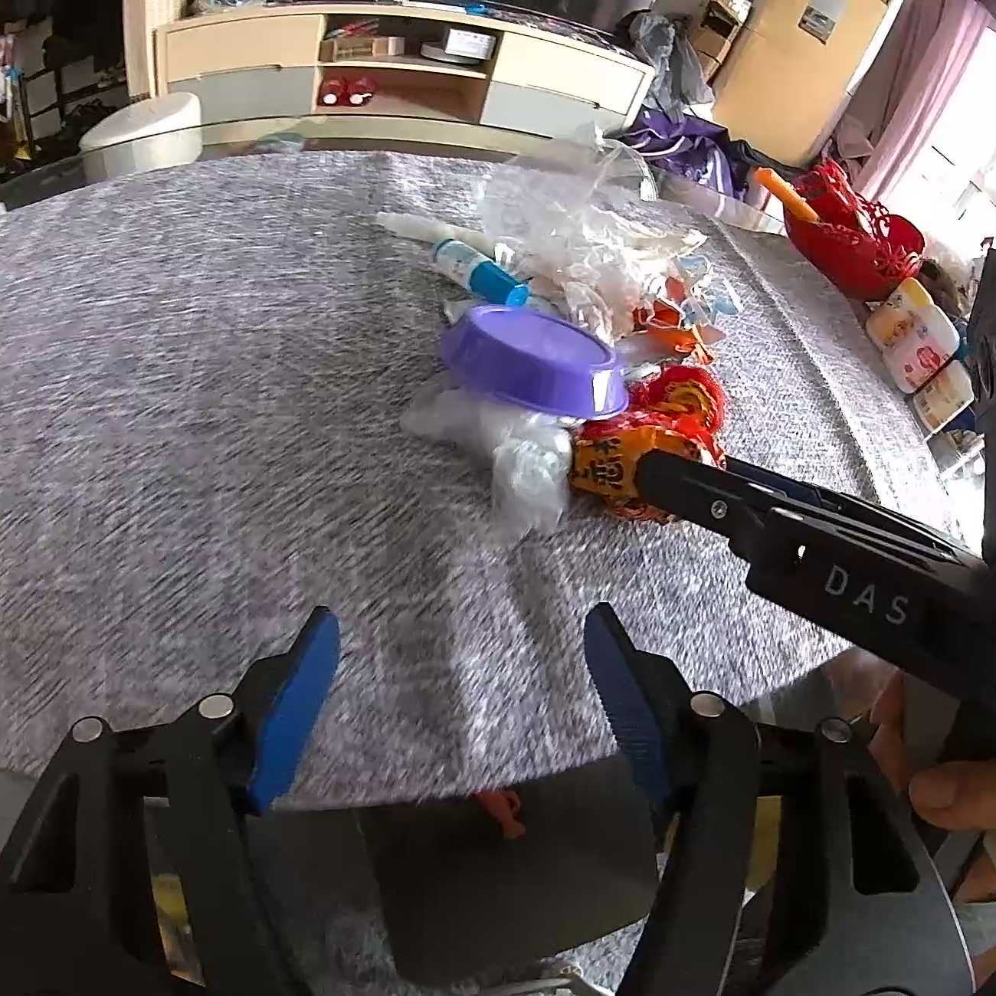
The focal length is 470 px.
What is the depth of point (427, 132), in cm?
113.6
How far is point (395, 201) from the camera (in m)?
0.252
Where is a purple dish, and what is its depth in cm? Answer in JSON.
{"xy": [526, 358], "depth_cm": 14.9}
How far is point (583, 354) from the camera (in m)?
0.164
